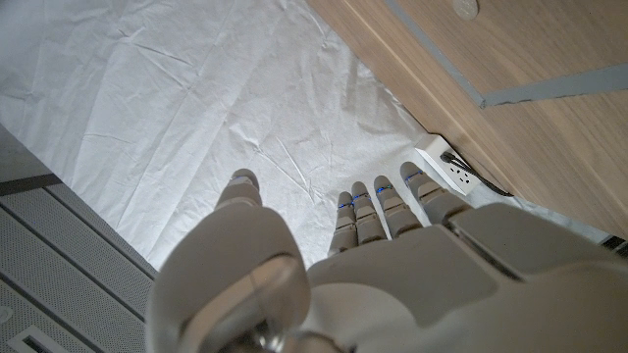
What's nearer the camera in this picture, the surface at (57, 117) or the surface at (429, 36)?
The nearer one is the surface at (429, 36).
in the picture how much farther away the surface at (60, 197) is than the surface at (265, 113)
That's about 76.2 cm.
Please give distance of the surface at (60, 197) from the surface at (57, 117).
~106.5 cm
